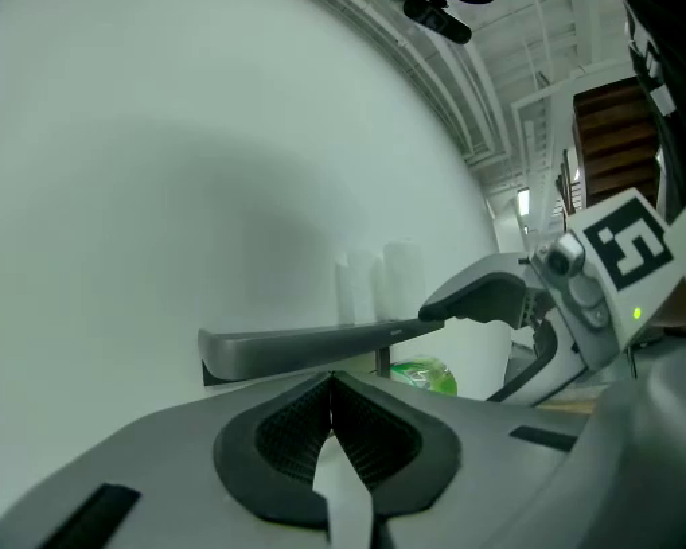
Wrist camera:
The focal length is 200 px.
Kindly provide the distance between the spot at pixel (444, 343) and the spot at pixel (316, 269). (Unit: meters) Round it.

0.44 meters

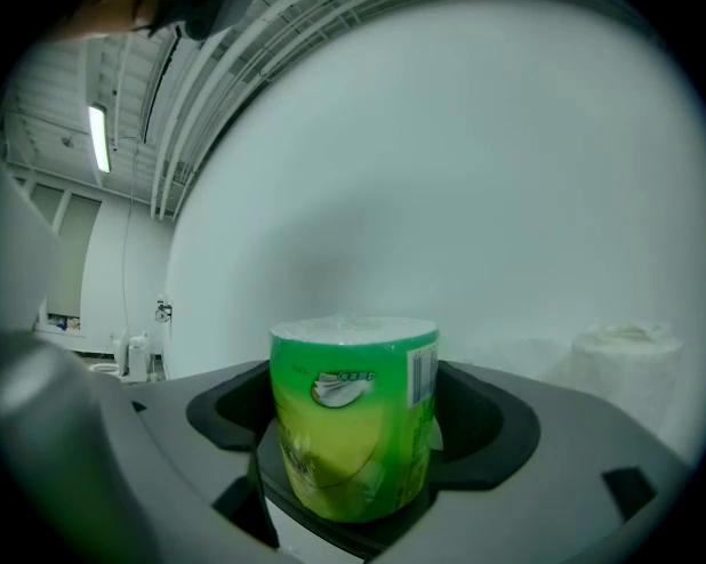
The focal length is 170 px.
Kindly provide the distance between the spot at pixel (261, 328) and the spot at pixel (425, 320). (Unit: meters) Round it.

0.22 meters

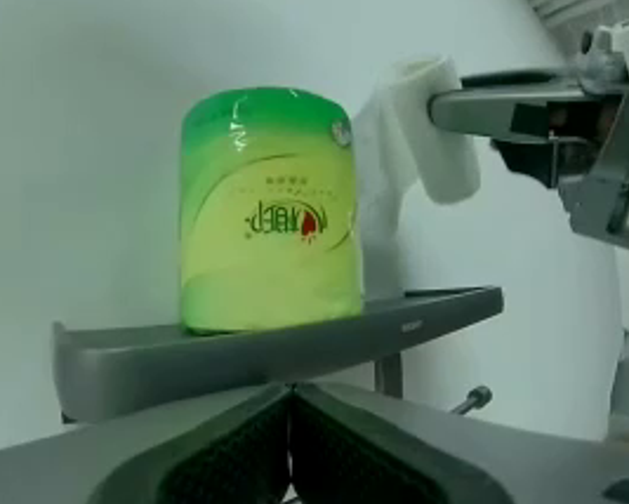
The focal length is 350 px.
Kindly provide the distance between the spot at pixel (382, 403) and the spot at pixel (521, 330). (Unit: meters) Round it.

0.58 meters

